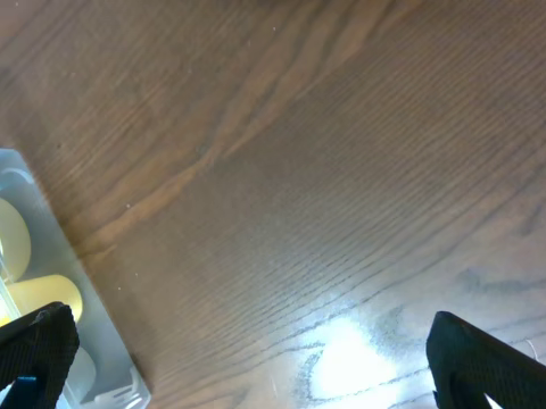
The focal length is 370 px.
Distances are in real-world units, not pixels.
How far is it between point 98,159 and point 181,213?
0.10 meters

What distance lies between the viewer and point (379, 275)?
30.4 cm

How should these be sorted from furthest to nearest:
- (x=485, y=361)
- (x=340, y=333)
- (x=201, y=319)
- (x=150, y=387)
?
1. (x=150, y=387)
2. (x=201, y=319)
3. (x=340, y=333)
4. (x=485, y=361)

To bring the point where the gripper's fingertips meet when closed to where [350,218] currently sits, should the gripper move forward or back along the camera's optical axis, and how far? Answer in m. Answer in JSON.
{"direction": "forward", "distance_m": 0.206}

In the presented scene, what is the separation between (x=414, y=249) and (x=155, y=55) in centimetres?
26.8

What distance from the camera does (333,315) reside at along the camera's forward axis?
1.040 feet

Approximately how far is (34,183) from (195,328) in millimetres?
219

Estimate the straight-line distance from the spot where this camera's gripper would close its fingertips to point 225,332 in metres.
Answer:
0.26

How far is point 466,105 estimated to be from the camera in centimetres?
27.2

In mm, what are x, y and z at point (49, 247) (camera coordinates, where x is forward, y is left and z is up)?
(351, 223, -43)

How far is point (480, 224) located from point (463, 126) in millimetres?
73

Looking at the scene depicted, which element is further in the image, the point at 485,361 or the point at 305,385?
the point at 305,385

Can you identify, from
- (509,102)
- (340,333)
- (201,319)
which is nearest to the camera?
(509,102)

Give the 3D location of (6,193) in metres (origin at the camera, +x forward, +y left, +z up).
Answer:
(0.342, 0.262, 0.011)

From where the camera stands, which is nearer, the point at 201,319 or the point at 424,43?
the point at 424,43

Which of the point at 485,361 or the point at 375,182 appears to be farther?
the point at 375,182

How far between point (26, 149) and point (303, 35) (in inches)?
11.43

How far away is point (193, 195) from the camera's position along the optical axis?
32.5 cm

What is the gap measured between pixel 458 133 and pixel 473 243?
8.3cm

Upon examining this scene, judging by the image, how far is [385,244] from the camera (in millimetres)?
299

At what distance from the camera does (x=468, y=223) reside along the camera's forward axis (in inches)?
11.18

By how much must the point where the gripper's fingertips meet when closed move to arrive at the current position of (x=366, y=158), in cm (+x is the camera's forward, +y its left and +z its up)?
(19.6, -7.9, 7.0)

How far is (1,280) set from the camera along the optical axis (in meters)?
0.27

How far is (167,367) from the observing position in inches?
14.21

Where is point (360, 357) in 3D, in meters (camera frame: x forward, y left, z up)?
(0.318, -0.073, -0.130)

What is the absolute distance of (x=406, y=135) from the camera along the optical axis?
28.3 centimetres

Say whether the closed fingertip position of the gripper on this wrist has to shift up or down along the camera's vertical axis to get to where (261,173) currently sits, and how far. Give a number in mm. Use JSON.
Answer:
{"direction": "up", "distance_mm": 61}
